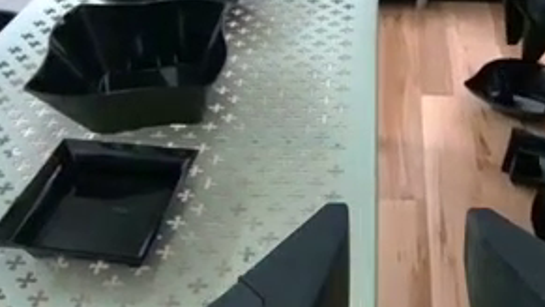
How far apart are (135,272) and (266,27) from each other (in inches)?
7.63

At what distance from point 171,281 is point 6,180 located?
11.7cm

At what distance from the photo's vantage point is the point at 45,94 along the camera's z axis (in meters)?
0.290

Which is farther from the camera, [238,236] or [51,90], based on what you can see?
[51,90]

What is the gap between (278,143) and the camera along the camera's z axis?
0.296m

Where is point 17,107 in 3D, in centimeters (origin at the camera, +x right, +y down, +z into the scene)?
(-13.5, -2.5, 34.9)

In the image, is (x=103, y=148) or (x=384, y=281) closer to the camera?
(x=103, y=148)

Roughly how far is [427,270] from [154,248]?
225mm

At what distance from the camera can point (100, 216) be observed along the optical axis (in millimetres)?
265

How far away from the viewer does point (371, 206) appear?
0.258 m

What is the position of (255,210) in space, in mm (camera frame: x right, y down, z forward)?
(-6, 24, 262)

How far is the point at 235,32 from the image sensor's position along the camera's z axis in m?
0.383

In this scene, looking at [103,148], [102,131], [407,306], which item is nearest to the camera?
[103,148]

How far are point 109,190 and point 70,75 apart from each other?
7.6 cm

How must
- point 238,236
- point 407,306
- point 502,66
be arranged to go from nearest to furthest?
point 238,236
point 407,306
point 502,66

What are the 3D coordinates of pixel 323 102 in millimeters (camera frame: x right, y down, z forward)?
(27, -27, 320)

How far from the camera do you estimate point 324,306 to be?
7.2 cm

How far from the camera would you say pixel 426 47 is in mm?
640

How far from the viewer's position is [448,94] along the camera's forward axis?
0.569m

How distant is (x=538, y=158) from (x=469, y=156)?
5.9cm

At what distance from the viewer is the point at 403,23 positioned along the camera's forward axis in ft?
2.246

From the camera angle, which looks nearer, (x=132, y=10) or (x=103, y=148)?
(x=103, y=148)

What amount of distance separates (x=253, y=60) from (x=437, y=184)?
202 millimetres
